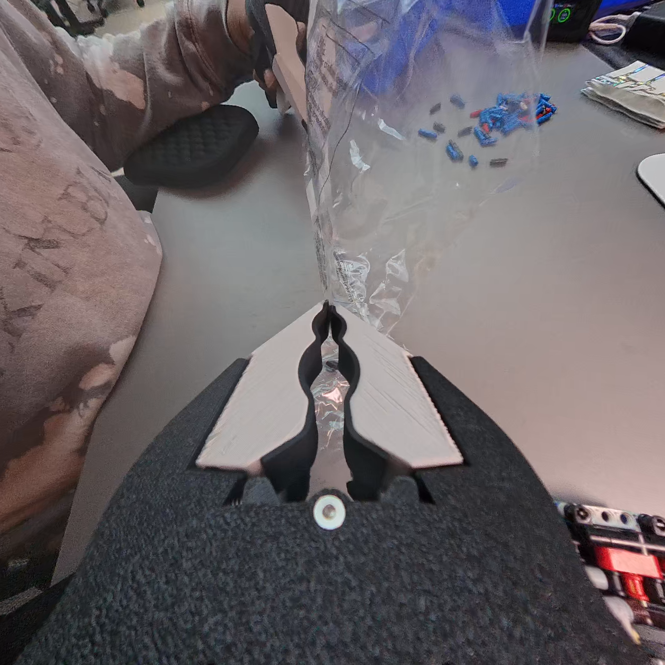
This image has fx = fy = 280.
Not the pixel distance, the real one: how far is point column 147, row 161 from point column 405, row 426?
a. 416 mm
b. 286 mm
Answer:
a
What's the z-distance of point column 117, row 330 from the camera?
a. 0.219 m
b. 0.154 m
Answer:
a
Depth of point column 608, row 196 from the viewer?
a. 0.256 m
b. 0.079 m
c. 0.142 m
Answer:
a
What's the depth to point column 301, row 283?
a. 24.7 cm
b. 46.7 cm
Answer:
a
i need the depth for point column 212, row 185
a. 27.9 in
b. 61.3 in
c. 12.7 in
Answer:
c
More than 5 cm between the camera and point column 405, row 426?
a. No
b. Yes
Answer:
b
